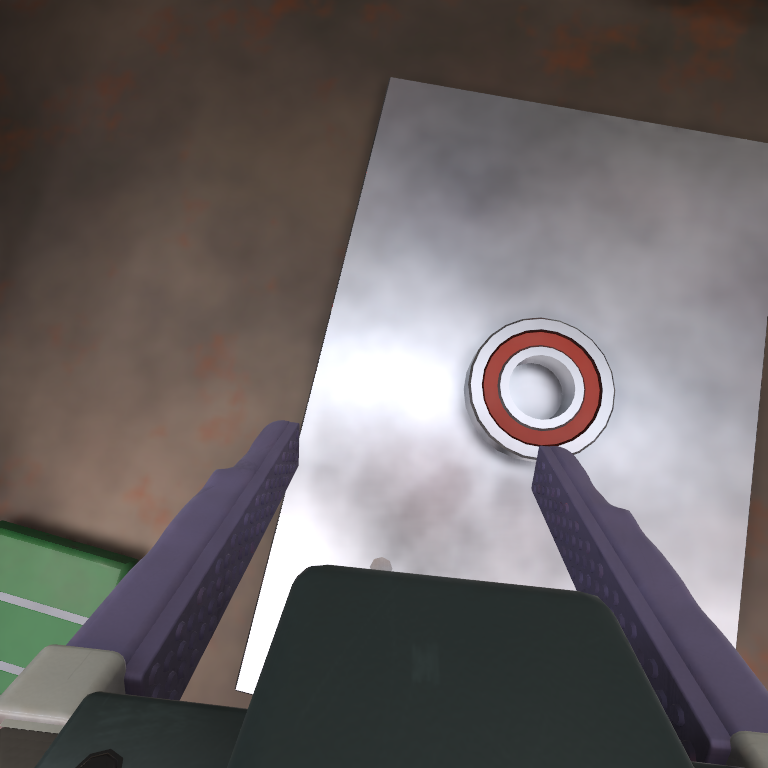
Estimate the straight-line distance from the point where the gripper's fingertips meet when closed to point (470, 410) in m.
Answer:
0.053

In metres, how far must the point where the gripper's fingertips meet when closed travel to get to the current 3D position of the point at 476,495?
0.060

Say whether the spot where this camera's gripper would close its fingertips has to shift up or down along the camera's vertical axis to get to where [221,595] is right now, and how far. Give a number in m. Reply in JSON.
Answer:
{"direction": "down", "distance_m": 0.019}

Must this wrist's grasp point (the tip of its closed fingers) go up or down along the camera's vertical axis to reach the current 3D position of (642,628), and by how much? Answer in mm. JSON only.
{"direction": "down", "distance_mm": 20}

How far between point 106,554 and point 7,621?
4.4cm

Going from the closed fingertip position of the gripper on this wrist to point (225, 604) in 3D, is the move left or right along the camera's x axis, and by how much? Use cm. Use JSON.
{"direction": "left", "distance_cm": 4.5}

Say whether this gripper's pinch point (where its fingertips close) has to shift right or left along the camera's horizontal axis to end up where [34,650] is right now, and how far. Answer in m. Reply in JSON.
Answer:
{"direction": "left", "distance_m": 0.155}

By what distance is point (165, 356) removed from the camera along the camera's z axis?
0.234m

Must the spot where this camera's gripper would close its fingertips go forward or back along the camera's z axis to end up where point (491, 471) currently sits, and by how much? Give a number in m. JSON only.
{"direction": "forward", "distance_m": 0.048}

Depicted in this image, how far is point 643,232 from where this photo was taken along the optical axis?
0.232 m

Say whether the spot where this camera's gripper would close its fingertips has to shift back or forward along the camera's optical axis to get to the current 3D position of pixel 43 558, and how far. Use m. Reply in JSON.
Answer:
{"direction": "forward", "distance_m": 0.039}

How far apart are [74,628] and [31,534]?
0.046 metres

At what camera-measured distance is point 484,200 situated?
0.779 ft

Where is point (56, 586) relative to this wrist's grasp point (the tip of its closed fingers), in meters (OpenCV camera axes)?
(-0.149, 0.060, 0.037)

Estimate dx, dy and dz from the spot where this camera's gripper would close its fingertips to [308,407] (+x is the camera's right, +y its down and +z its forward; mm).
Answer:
(-46, -14, 55)

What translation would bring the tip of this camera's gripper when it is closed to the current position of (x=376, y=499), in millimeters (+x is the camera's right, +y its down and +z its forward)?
(-14, 26, 47)

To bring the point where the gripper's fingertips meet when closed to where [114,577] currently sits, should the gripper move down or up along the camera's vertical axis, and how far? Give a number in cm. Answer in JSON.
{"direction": "down", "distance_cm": 5.7}

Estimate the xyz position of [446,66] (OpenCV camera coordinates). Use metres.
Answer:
(0.033, -0.169, 0.258)

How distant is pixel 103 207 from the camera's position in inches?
9.79

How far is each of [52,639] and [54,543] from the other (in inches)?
1.50
